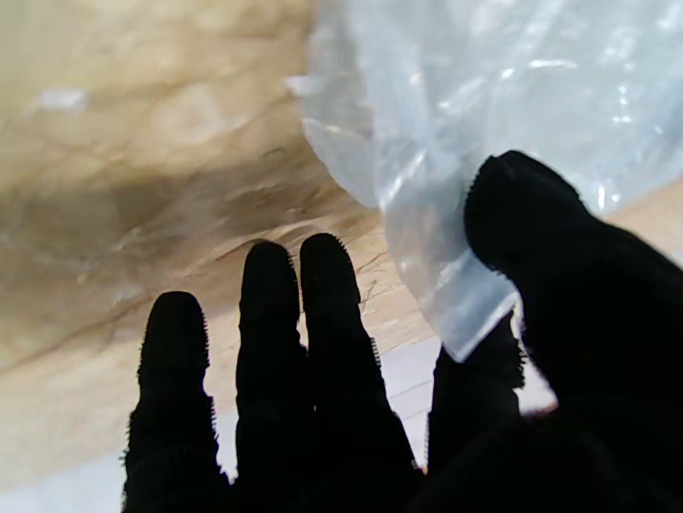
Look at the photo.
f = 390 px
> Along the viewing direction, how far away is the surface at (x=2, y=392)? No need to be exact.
18 centimetres
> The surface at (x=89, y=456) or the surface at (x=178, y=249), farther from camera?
the surface at (x=89, y=456)
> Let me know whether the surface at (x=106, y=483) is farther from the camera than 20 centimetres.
yep
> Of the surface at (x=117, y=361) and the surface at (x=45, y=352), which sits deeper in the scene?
the surface at (x=117, y=361)
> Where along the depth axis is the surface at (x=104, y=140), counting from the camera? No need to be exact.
9 centimetres
